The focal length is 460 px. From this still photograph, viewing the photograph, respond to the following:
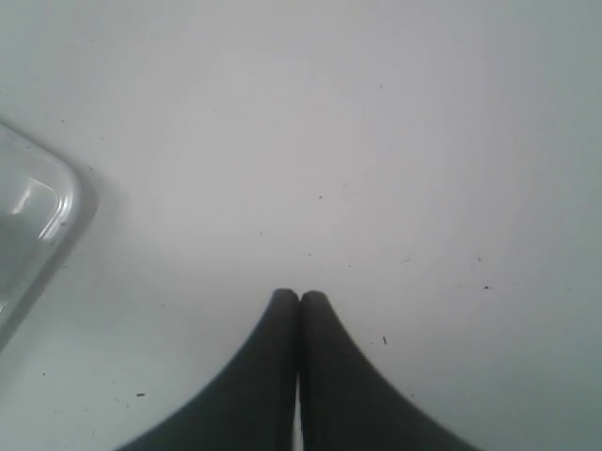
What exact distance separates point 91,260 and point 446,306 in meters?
0.236

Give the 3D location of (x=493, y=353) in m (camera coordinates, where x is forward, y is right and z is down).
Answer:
(0.299, 0.124, 0.095)

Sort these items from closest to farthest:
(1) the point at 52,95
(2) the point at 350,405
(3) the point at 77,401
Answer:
(2) the point at 350,405 → (3) the point at 77,401 → (1) the point at 52,95

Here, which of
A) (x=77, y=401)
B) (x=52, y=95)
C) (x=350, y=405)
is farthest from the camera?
(x=52, y=95)

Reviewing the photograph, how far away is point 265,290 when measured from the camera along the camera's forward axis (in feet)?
1.004

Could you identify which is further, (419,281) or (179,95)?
(179,95)

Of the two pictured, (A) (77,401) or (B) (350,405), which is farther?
(A) (77,401)

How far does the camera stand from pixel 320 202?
0.319m

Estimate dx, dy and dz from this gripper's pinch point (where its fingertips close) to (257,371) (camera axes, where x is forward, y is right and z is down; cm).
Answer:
(-4.1, -0.7, -0.3)

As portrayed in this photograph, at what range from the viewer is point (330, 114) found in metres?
0.332

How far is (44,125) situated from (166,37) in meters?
0.106

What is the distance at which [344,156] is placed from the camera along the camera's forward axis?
12.81 inches

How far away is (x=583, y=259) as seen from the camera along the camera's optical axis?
312 millimetres

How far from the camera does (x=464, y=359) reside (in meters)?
0.298

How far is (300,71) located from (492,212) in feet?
0.549

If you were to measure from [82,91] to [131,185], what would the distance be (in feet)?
0.261

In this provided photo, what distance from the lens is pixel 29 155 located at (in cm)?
31.9

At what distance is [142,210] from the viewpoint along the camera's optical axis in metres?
0.316

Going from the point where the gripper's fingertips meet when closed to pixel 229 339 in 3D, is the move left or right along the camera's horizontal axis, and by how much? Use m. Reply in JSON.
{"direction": "left", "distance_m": 0.045}

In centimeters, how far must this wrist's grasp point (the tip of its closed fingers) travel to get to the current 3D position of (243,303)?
19.1

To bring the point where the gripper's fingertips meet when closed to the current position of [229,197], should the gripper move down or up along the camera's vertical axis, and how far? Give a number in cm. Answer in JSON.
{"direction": "up", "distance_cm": 3.7}

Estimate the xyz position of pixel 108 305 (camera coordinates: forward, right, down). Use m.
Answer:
(0.303, -0.124, 0.065)

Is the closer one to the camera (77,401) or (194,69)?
(77,401)

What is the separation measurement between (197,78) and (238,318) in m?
0.173

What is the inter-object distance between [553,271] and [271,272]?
0.187 meters

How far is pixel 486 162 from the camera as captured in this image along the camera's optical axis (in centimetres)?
32.5

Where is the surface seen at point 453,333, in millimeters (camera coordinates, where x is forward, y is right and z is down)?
(301, 100, 83)
